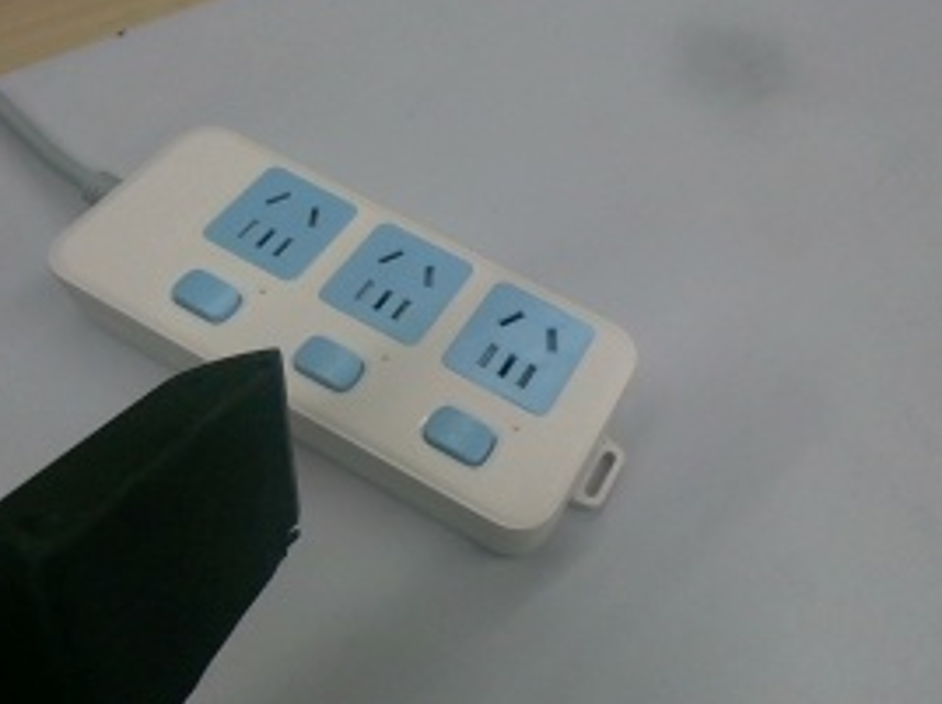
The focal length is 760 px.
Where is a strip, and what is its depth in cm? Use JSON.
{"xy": [351, 323], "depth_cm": 21.6}
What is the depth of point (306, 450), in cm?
22.4
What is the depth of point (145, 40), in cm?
30.3
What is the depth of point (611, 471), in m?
0.231
